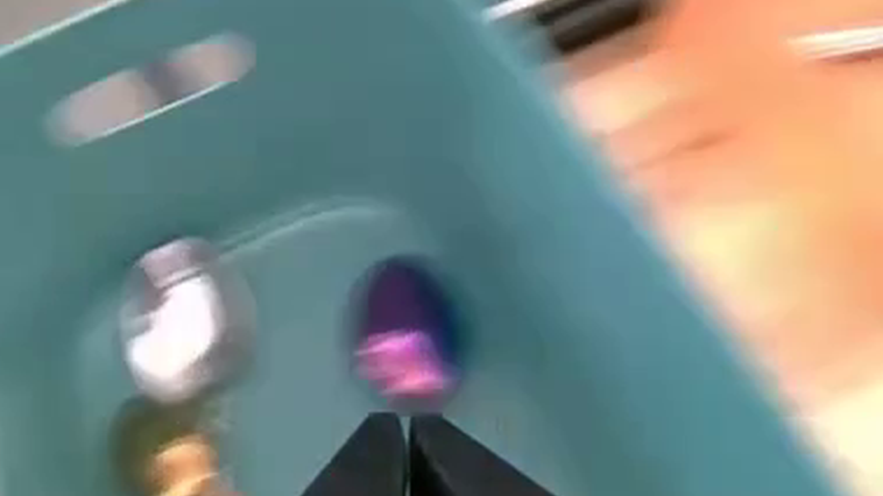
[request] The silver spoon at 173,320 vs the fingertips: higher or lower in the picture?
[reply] In the picture, the silver spoon at 173,320 appears higher than the fingertips.
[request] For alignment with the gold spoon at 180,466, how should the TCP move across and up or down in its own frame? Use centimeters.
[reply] Aligning the claw with the gold spoon at 180,466 in the gripper frame takes 6.8 cm left and 8.8 cm down.
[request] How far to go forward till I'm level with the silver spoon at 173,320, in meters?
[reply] 0.171 m or so.
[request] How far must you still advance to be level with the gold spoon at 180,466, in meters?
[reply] The gold spoon at 180,466: 0.144 m.
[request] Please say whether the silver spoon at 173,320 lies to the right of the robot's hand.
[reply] no
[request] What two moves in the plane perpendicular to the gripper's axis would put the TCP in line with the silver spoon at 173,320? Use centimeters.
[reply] It's 7.2 cm left and 4.1 cm down in the gripper's frame.
